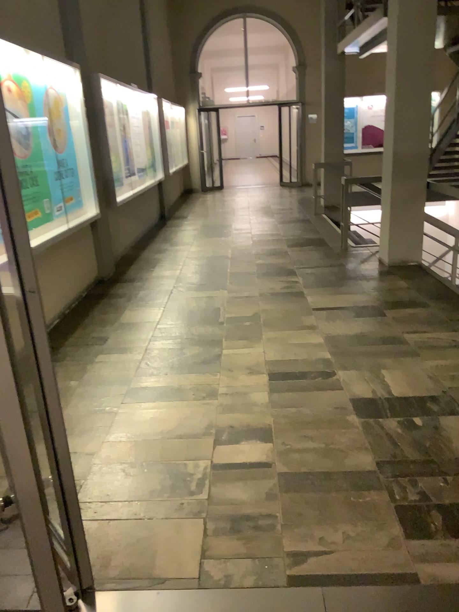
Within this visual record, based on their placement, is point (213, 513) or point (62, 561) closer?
point (62, 561)

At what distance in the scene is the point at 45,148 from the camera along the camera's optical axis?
4293 millimetres

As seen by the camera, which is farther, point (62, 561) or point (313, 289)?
point (313, 289)

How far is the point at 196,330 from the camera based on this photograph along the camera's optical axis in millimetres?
4086

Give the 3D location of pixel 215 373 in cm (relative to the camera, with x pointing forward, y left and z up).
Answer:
(334, 9, -48)

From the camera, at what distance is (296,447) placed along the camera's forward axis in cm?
249

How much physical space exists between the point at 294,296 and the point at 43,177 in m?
2.44

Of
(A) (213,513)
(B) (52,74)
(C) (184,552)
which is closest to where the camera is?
(C) (184,552)

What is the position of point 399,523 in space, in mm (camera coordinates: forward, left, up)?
(1966, -661, -868)

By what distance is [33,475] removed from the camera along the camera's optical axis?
1468 mm

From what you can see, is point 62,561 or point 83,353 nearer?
point 62,561

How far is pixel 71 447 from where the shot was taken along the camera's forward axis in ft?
8.55

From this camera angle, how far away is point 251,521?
6.63 ft

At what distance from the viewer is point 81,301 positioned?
497 centimetres

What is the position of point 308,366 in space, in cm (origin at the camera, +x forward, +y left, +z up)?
(335, -53, -44)

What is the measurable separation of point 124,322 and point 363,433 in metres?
2.45

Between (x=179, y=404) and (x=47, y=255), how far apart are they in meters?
2.04

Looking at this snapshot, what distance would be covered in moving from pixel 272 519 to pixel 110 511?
68 cm

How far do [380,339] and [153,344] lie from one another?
1687 mm

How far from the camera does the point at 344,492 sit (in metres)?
2.15

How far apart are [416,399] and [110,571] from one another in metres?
1.87

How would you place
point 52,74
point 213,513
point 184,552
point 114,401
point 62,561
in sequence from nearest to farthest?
point 62,561
point 184,552
point 213,513
point 114,401
point 52,74

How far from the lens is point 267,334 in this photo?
3898 millimetres
